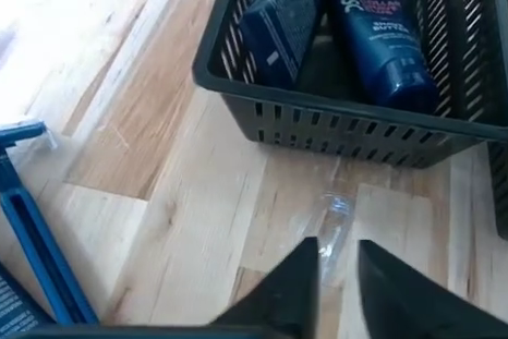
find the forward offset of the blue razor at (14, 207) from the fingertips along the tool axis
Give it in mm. around 29 mm
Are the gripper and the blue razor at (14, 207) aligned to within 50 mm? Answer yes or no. no
